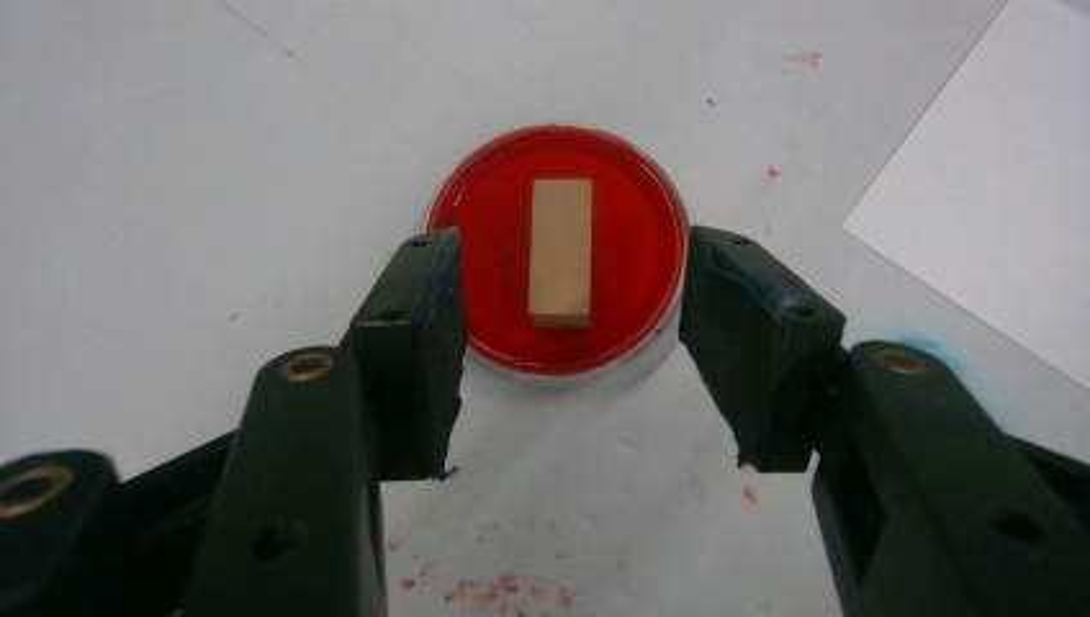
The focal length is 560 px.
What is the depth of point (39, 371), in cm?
18.2
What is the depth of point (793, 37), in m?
0.187
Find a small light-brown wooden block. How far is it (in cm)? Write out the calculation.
Pixel: (561, 196)
Edge pixels: (530, 254), (589, 254)
Apparent span = 589 - 530 = 59 px
True span ≈ 1.5 cm
Depth = focal length · true span / apparent span = 560 · 1.5 / 59 = 14.2 cm
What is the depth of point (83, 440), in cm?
17.6
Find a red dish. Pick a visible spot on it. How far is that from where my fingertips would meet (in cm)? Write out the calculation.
Where the fingertips would meet: pixel (570, 284), depth ≈ 10.8 cm
Red dish: pixel (482, 201), depth ≈ 16.9 cm
Ahead = object depth - fingertip depth = 16.9 - 10.8 = 6.1 cm
Right of the fingertips ≈ -2.4 cm
Down from the fingertips ≈ -2.8 cm
Distance = √(ahead² + right² + down²) = √(6.1² + (-2.4)² + (-2.8)²) = 7.1 cm
